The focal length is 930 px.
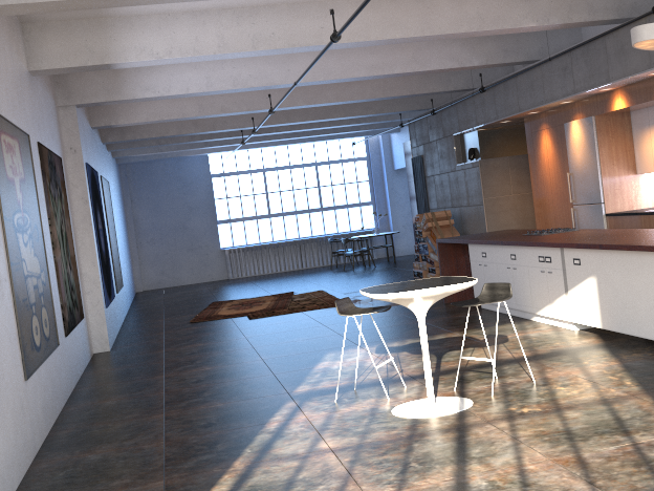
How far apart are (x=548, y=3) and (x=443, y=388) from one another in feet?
18.5

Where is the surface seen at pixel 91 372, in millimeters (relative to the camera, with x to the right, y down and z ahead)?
(-2828, 1535, 11284)

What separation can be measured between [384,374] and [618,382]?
2.37 metres

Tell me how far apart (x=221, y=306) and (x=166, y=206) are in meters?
9.23

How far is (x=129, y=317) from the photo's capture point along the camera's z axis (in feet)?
59.8

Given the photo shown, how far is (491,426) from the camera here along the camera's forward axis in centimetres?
623

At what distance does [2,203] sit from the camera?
7.27m

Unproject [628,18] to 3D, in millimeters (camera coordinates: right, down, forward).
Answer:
(3716, -2800, 11349)

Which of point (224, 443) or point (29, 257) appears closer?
point (224, 443)

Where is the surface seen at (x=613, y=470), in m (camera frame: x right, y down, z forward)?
(1.55, 1.22, 4.95)

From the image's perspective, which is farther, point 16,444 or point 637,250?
point 637,250

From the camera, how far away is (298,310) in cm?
1536

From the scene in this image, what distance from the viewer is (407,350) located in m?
9.83

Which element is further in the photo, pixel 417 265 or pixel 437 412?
pixel 417 265

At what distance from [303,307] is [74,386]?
5.75 metres

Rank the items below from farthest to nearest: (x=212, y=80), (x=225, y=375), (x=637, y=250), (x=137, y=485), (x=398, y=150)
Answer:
1. (x=398, y=150)
2. (x=212, y=80)
3. (x=225, y=375)
4. (x=637, y=250)
5. (x=137, y=485)

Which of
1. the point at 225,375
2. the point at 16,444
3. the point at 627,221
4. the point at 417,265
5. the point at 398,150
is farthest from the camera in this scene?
the point at 398,150

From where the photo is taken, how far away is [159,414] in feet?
26.8

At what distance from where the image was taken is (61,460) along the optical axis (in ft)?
22.8

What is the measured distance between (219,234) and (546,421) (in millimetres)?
20910

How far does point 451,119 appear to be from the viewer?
17.8 metres

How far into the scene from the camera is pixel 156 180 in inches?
1027

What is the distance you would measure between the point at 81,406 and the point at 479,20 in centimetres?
625
